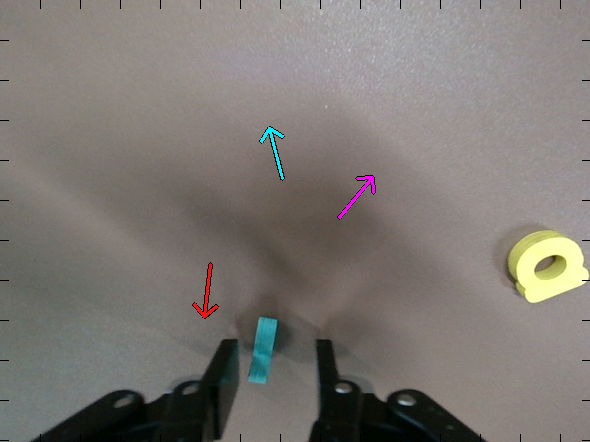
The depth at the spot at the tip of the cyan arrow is 5.1 in.
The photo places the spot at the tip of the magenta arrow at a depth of 5.2 in.
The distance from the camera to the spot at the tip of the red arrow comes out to 6.1 in.
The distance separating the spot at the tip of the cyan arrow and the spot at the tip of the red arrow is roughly 3.4 in.
